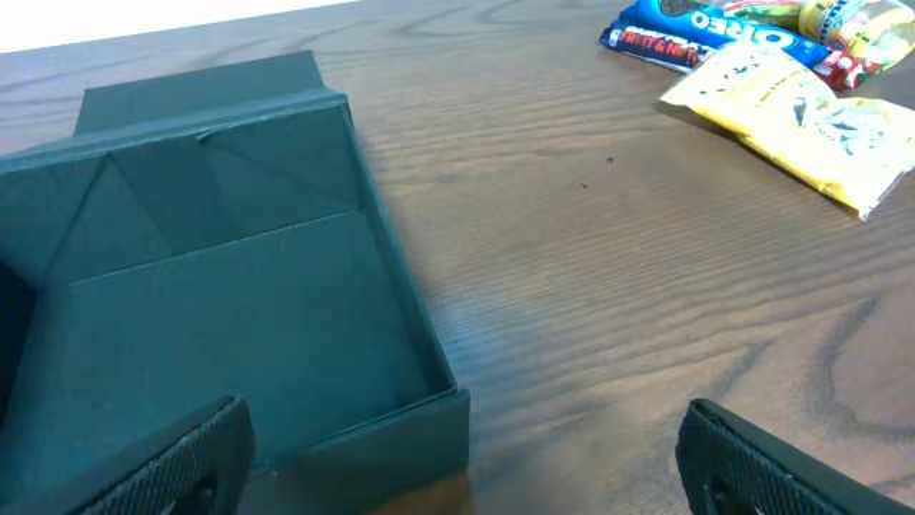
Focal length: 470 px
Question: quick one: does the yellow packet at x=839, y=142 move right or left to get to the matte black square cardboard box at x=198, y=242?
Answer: Left

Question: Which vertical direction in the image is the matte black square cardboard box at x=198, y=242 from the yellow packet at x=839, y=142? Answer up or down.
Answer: Down

